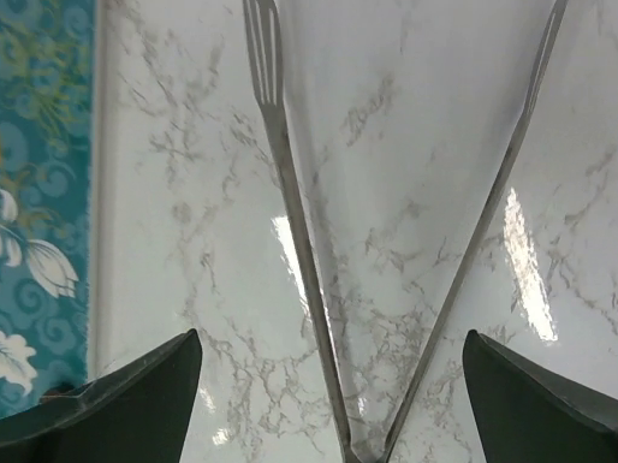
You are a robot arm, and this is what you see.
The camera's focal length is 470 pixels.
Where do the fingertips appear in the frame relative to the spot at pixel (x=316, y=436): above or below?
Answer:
Above
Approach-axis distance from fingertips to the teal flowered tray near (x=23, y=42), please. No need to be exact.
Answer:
Around 19 cm
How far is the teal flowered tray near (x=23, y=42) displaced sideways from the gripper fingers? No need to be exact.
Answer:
17 cm left
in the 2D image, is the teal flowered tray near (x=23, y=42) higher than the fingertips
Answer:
Yes
